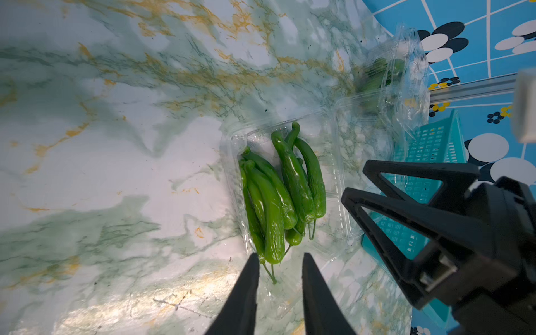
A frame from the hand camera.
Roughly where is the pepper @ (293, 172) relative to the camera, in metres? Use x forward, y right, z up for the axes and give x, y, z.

(0.212, 0.019, -0.016)

